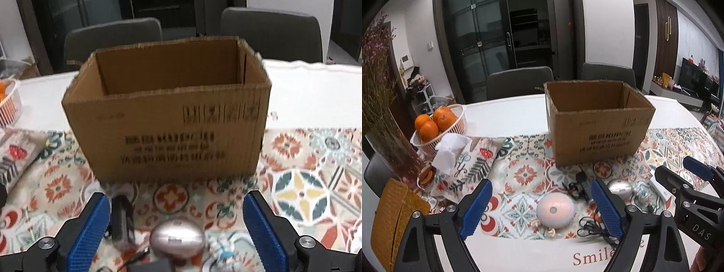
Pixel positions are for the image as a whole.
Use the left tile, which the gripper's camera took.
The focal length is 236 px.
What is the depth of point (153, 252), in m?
0.25
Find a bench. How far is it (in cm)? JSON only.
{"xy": [343, 96], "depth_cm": 45.0}
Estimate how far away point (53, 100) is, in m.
0.57
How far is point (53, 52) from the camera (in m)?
1.64
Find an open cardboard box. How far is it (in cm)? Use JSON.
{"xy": [171, 130], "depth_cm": 26.1}
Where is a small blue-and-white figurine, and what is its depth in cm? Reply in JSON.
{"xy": [224, 252], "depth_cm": 22.3}
